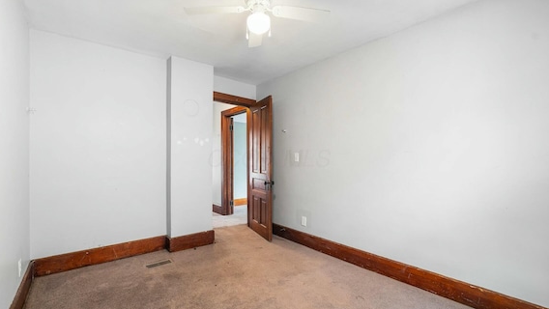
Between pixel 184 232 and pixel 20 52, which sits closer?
pixel 20 52

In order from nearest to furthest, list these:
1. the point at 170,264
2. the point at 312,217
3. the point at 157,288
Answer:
the point at 157,288, the point at 170,264, the point at 312,217

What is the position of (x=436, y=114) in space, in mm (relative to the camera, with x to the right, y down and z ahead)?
(1481, -366, 2310)

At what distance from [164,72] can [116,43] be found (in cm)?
61

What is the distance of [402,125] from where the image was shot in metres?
2.53

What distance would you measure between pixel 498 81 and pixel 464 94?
22 centimetres

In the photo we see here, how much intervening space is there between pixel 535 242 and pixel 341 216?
1.63 meters

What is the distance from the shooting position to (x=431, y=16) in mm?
2324

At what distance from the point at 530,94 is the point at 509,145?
0.39 m

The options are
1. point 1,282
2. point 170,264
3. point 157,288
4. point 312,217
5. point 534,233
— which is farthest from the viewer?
point 312,217

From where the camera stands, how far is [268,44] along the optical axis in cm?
283

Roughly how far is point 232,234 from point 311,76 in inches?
105

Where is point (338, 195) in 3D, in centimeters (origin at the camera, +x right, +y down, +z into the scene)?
(80, 52, 311)

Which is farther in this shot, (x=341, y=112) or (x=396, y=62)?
(x=341, y=112)

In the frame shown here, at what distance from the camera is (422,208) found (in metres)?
2.38

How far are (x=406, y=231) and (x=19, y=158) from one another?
3563 millimetres

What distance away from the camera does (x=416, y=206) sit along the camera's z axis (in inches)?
95.6

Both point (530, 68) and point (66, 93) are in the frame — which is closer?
point (530, 68)

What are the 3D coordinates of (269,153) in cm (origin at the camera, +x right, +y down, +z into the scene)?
(-9, -2, 370)

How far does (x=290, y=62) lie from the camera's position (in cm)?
338

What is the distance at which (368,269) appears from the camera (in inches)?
107

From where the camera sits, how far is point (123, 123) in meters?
2.95

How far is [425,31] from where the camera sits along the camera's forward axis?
93.8 inches
